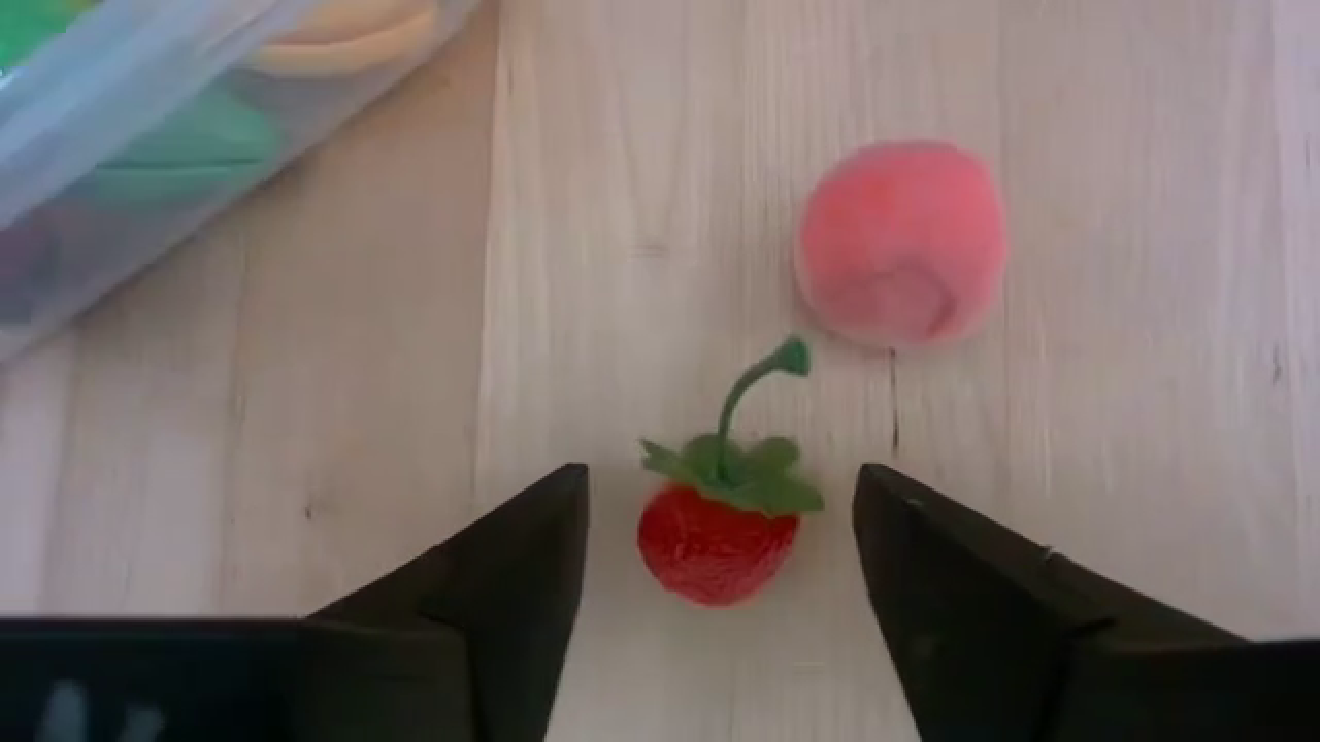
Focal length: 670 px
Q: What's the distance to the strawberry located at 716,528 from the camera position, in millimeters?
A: 99 mm
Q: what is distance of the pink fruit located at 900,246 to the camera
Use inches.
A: 3.7 in
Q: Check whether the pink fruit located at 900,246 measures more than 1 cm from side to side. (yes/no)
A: yes
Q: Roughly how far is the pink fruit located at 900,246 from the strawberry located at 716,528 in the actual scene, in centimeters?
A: 4.9 cm
